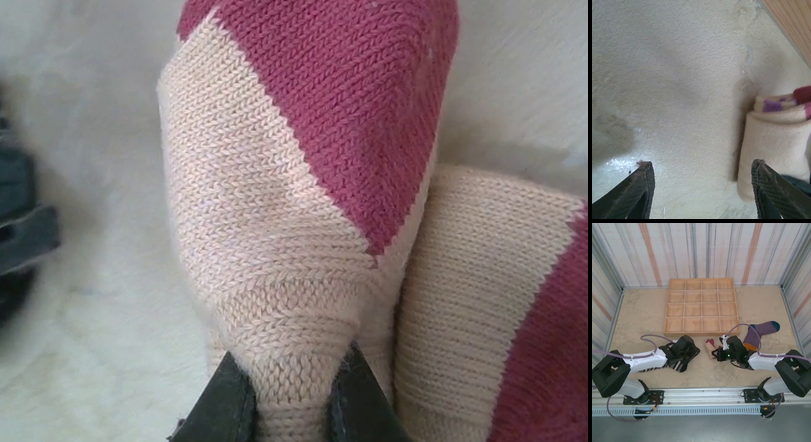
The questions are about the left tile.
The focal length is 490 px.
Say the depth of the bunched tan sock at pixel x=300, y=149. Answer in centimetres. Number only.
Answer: 8.6
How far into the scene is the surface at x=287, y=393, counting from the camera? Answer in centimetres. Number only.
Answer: 7.2
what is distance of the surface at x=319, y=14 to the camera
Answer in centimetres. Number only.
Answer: 8.3
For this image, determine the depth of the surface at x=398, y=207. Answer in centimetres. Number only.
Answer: 8.6
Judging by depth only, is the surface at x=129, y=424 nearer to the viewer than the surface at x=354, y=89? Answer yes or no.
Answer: no
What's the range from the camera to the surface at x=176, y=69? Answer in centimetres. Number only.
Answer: 9.1
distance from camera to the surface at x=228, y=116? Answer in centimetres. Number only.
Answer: 8.8
